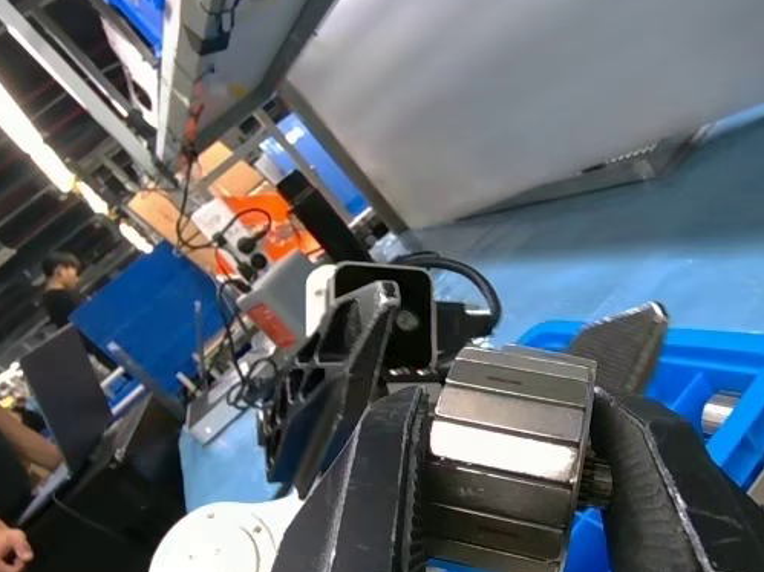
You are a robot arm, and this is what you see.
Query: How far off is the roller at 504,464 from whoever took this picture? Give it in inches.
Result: The roller at 504,464 has a depth from the camera of 3.3 inches.
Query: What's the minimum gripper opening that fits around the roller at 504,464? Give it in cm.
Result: For the roller at 504,464, the width is 2.1 centimeters.
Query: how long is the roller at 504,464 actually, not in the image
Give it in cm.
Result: Tip to tip, the roller at 504,464 measures about 3.5 centimeters.
